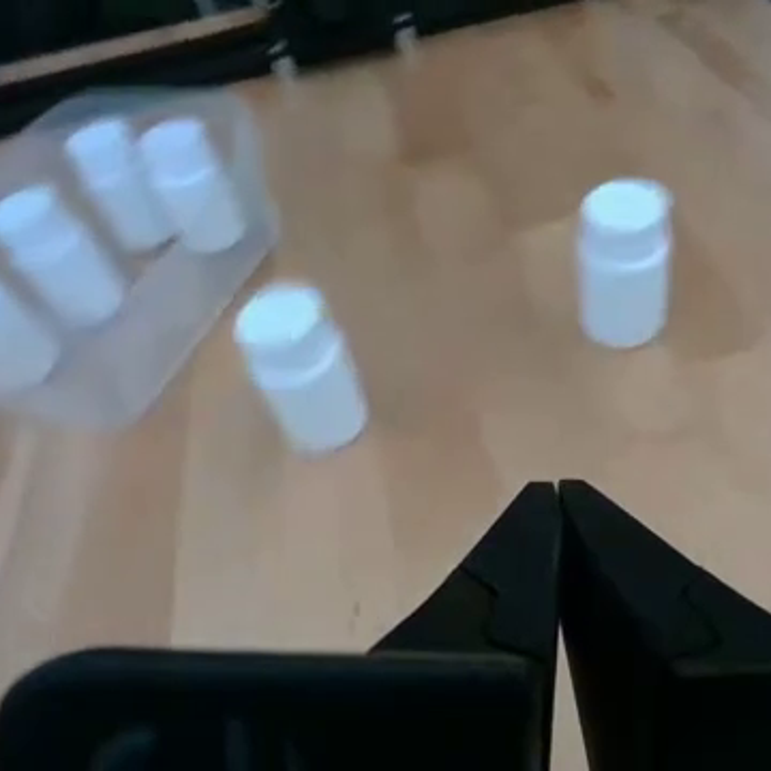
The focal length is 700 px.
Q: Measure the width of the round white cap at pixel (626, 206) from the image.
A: The round white cap at pixel (626, 206): about 3.7 cm.
